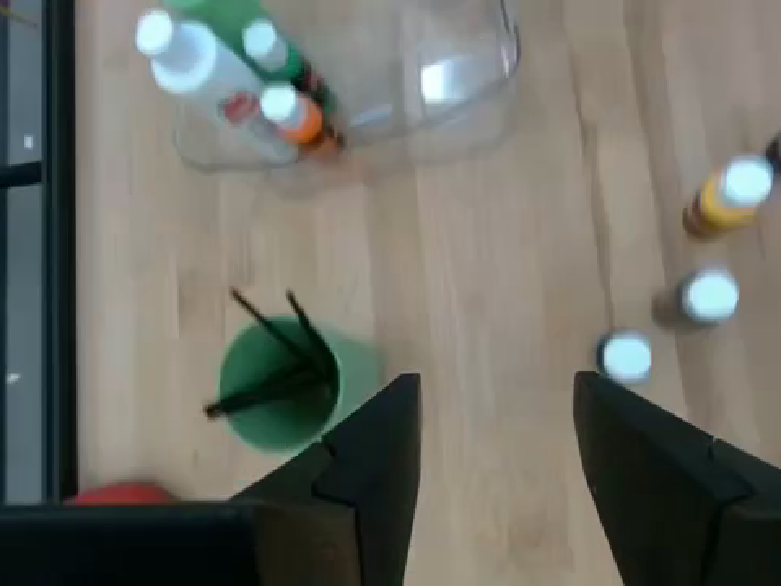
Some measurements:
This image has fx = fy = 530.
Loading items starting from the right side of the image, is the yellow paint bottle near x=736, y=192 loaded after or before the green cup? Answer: Before.
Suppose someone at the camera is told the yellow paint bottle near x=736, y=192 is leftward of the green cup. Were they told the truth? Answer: No.
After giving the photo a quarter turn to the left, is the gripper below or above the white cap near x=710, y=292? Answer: Below.
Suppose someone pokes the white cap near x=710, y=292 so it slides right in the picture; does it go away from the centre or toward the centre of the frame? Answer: Away from the centre.
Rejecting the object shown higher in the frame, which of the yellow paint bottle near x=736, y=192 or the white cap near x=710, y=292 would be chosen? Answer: The white cap.
